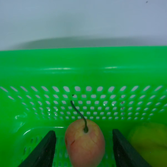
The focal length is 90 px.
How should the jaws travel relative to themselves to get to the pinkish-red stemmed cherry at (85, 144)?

The pinkish-red stemmed cherry at (85, 144) is 0.3 cm right, 0.0 cm down and 0.9 cm back.

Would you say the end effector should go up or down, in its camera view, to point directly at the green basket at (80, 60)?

Head up to aim at the green basket at (80, 60).

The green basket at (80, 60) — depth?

Roughly 5.5 cm.

